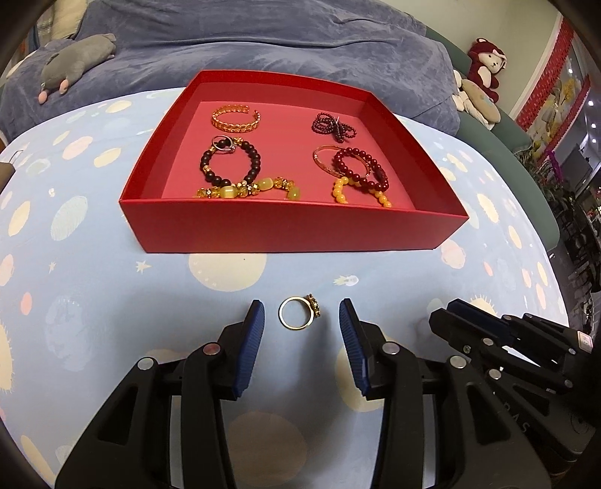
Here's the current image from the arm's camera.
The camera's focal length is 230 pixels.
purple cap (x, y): not in view
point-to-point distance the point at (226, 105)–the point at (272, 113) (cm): 6.3
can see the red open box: yes
